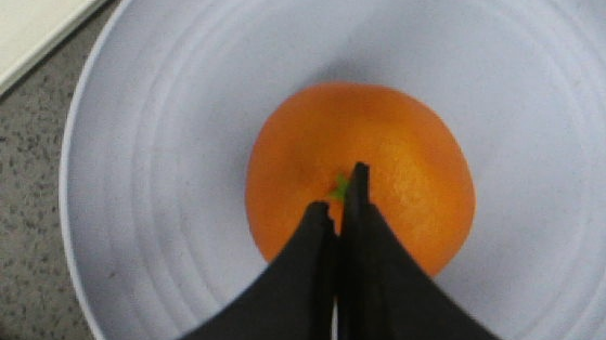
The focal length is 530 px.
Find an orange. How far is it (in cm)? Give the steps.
Location: (333, 126)
Edges: (249, 166), (472, 185)
Size in pixels = √((472 - 249)² + (185 - 166)²) = 224 px
Actual size ≈ 7.0 cm
Distance from the camera = focal length · actual size / size in pixels = 530 · 7.0 / 224 = 16.6 cm
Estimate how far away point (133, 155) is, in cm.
20.2
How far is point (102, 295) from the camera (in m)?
0.176
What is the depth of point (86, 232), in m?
0.179
